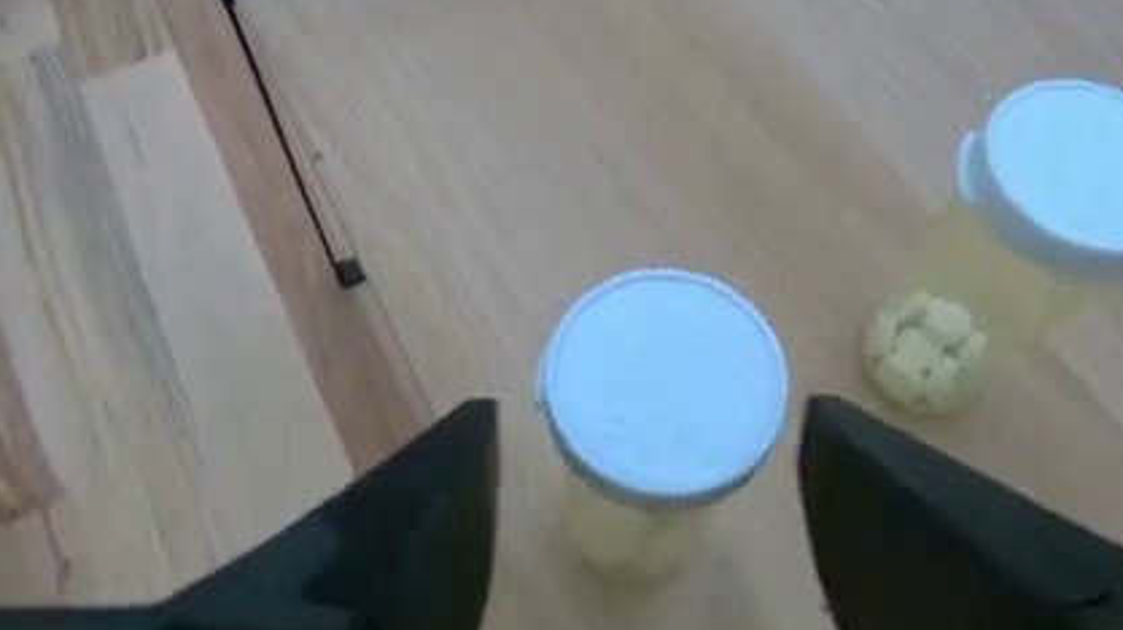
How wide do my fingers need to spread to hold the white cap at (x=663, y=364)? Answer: approx. 26 millimeters
